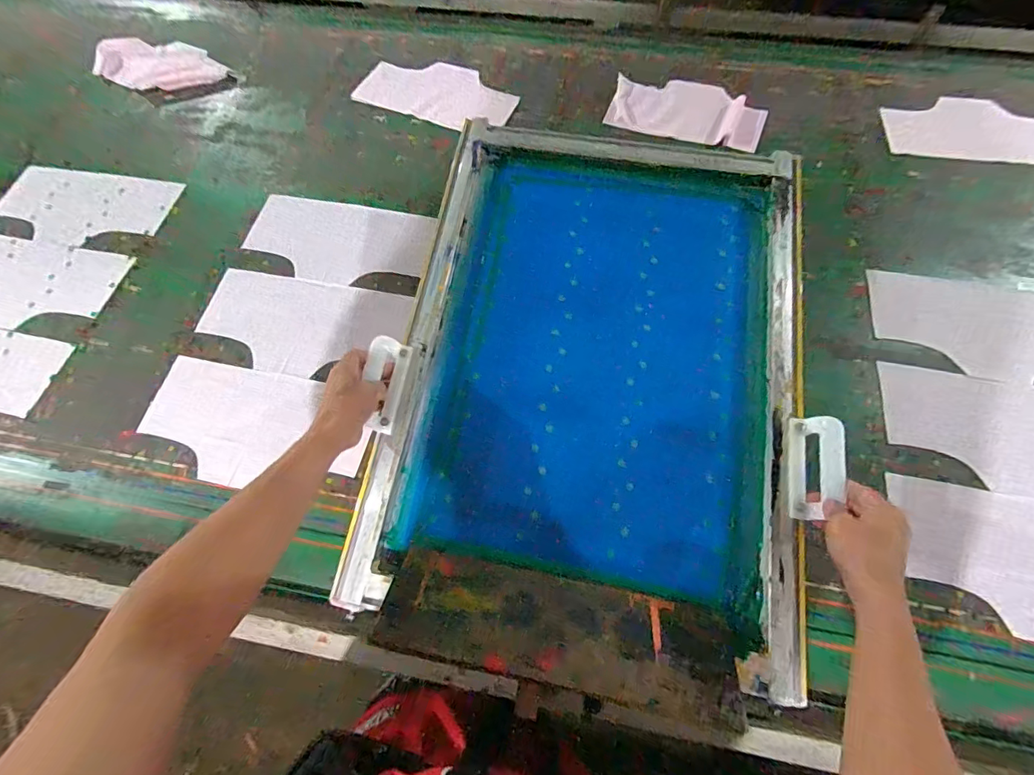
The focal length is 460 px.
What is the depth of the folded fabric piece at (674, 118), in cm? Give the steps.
Opposite edges: (612, 97), (765, 123)
Physical size ≈ 29.9 cm
Size in pixels = √((765 - 612)² + (123 - 97)²) = 155 px
Depth = focal length × physical size / size in pixels = 460 × 29.9 / 155 = 88.7 cm
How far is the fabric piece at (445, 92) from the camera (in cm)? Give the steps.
Opposite edges: (368, 73), (511, 116)
Physical size ≈ 30.5 cm
Size in pixels = √((511 - 368)² + (116 - 73)²) = 149 px
Depth = focal length × physical size / size in pixels = 460 × 30.5 / 149 = 94.2 cm
